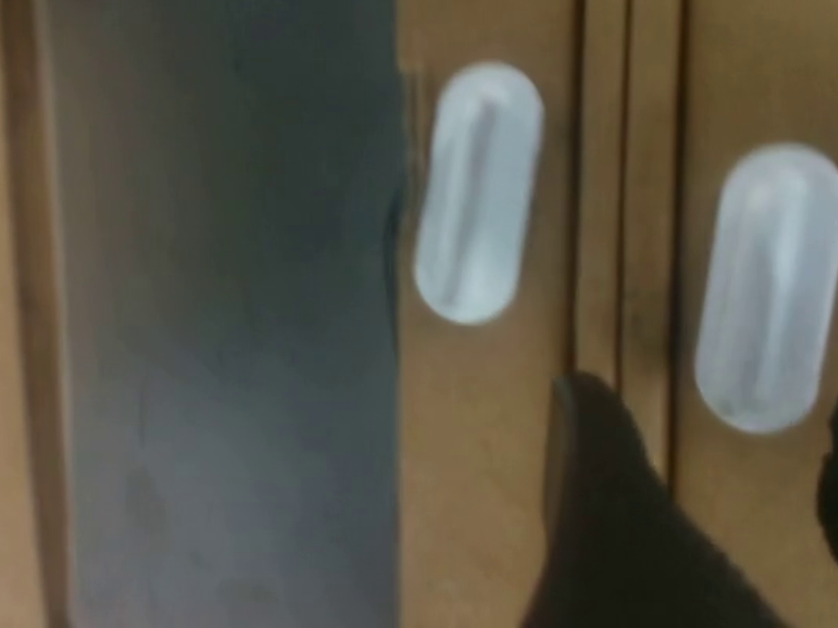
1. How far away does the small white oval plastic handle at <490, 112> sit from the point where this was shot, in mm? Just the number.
131
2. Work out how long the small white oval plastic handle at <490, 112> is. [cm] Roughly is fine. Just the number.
4
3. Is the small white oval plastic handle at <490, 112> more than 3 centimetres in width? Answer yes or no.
no
